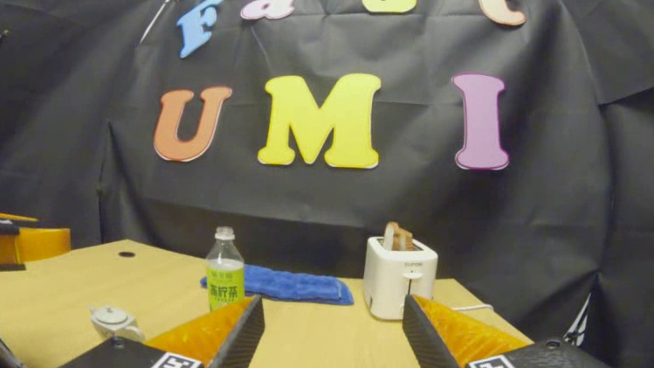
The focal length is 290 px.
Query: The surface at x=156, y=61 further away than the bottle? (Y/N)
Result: Y
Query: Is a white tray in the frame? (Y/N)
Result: N
